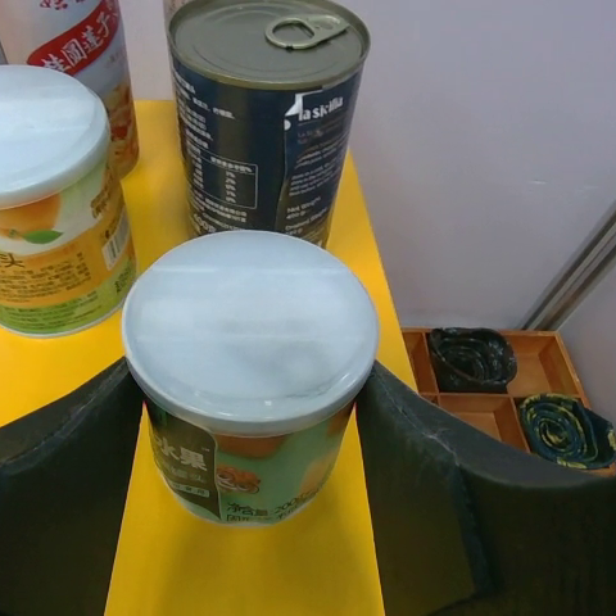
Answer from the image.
Q: In which direction, right or left, would the tall red-banner can at [75, 37] travel across the frame if it were taken away from the middle?
A: left
Q: To line the tall red-banner can at [75, 37] up horizontally with the white-lidded can at [252, 327] in the image, which way should it slide, left or right?
A: right
Q: Would the tall red-banner can at [75, 37] need a longer hook than the white-lidded can at [252, 327] to pull it in to the camera?
A: yes
